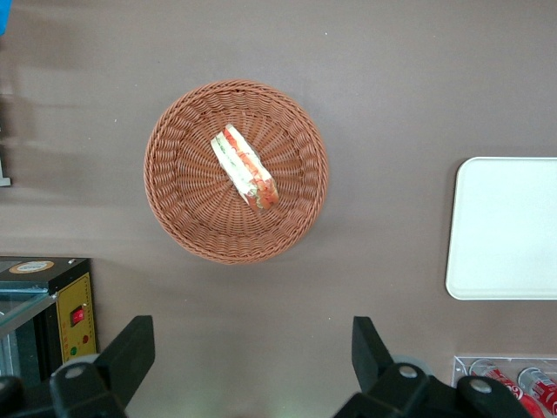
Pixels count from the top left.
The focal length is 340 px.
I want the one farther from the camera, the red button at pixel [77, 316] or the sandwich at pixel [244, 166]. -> I think the red button.
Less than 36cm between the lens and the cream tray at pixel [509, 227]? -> No.
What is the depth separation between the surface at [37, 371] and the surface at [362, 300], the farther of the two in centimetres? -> 13.1cm.
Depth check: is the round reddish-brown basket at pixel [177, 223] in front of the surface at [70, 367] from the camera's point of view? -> No.
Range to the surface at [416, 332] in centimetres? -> Depth: 64.9cm.
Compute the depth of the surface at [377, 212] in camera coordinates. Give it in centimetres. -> Estimated at 60.6cm.
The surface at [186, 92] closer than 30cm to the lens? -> No.
